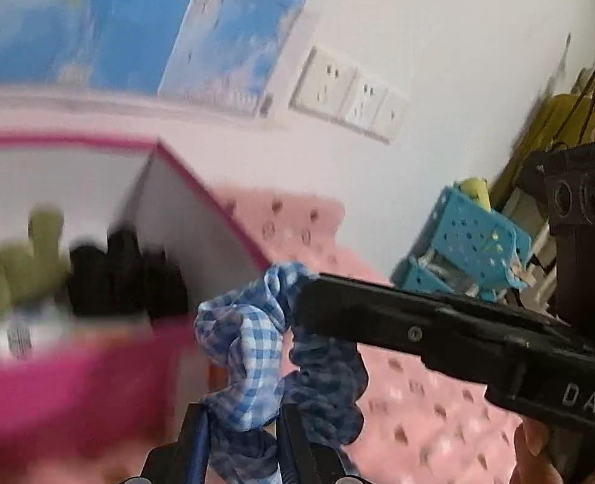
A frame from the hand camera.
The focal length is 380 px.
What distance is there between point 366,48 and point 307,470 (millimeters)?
About 549 mm.
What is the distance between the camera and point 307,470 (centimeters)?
About 7.8 cm.
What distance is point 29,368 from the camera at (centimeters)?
About 11.4 cm.
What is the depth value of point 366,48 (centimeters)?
About 49.9 cm.
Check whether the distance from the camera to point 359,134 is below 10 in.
Nope.
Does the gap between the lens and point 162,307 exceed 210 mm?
Yep.
